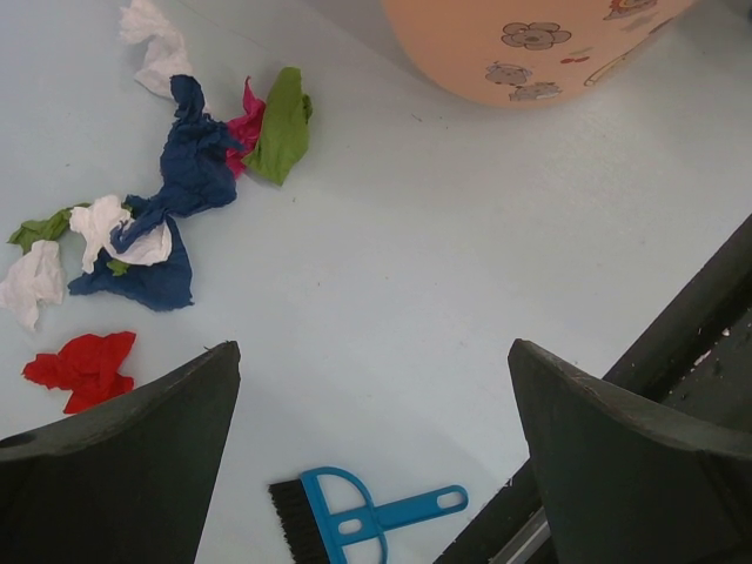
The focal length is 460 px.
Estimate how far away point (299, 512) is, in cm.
37.9
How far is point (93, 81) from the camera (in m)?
0.40
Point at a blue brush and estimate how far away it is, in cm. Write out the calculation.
Pixel: (317, 541)
Opposite edges: (279, 515), (445, 515)
Apparent size = 445 - 279 = 166 px
True size ≈ 13.8 cm
Distance from the camera = focal length * true size / apparent size = 460 * 13.8 / 166 = 38.2 cm
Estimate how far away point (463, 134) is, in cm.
35.3
